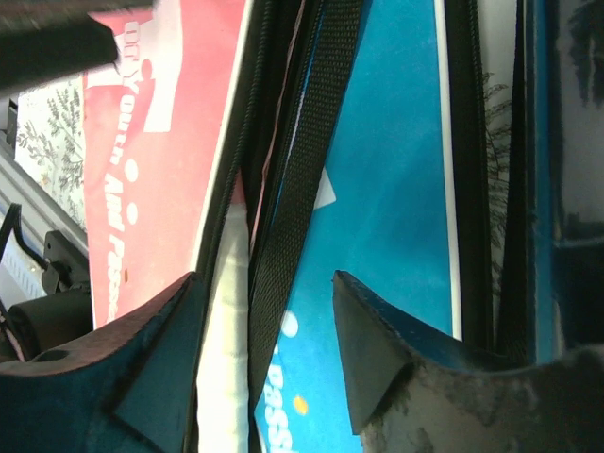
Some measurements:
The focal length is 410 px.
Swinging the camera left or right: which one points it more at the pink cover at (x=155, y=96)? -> left
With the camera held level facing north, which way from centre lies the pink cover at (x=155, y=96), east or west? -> west
